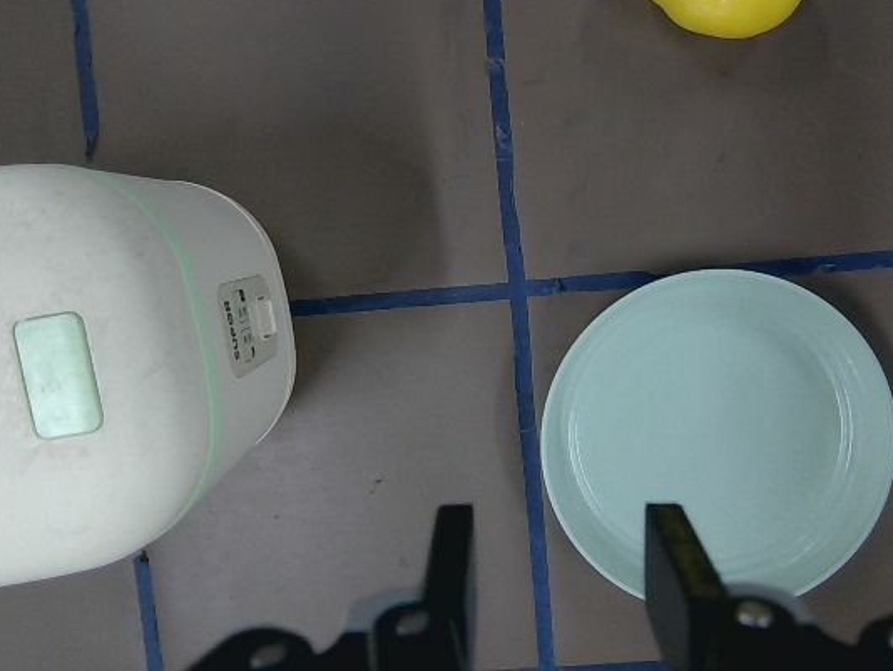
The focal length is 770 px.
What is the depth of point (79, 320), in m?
0.280
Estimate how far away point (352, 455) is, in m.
0.470
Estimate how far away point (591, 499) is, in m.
0.453
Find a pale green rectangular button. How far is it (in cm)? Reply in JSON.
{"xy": [52, 343], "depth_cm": 28.0}
